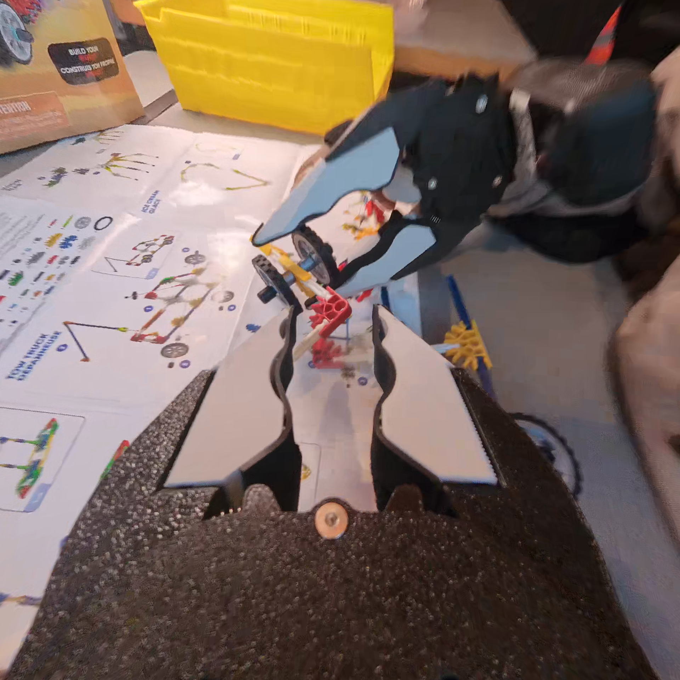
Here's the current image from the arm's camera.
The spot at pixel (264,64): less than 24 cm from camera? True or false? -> false
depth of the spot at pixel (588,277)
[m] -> The camera is 0.280 m from the spot at pixel (588,277).
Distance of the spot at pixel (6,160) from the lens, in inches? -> It's about 12.5 in away.
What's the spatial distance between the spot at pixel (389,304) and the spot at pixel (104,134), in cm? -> I'd say 43.4 cm.
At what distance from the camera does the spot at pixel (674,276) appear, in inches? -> About 8.4 in from the camera.
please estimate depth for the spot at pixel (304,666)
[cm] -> Around 3.7 cm.
